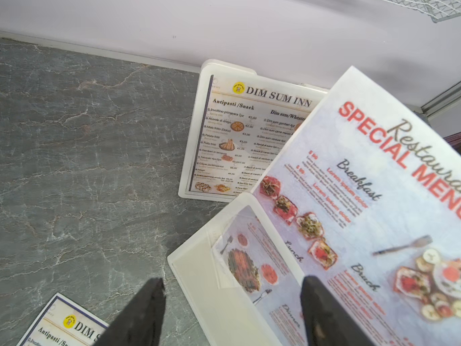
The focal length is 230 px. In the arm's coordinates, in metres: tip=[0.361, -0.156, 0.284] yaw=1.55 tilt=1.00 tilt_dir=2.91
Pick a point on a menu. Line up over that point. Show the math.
Menu: at (392, 187)
Where the gripper would land: (171, 292)
Offset right in the image ≈ 0.107 m
Offset up in the image ≈ 0.054 m
Image right, in the arm's axes = (cos(yaw), sin(yaw)) = (cos(1.55), sin(1.55)) = (0.021, 1.000)
Image up, in the arm's axes = (-sin(yaw), cos(yaw)) = (-1.000, 0.021)
Move = offset right * image right + offset up * image up = 0.107 * (0.021, 1.000) + 0.054 * (-1.000, 0.021) = (-0.052, 0.108) m
Goal = tip + move = (0.361, -0.156) + (-0.052, 0.108) = (0.309, -0.048) m
Distance to move = sqrt((-0.052)^2 + 0.108^2) = 0.120 m
Lined up before the move (within 0.02 m)? 0.120 >= 0.02, so no
